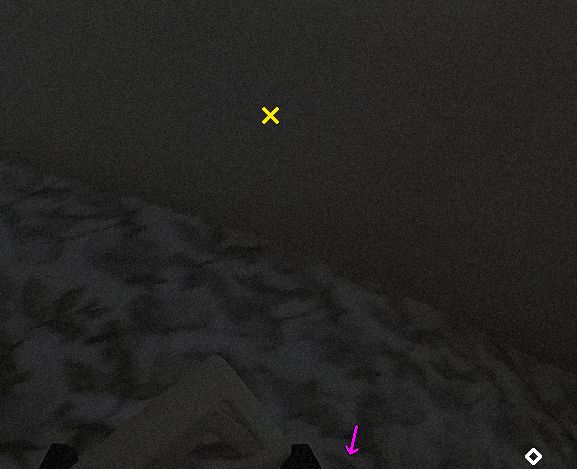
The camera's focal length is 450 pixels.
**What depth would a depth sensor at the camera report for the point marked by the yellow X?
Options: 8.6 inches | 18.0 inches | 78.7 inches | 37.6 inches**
18.0 inches

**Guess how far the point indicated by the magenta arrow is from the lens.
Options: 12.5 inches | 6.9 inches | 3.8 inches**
12.5 inches

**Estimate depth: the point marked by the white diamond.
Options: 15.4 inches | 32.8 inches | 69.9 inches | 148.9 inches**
15.4 inches

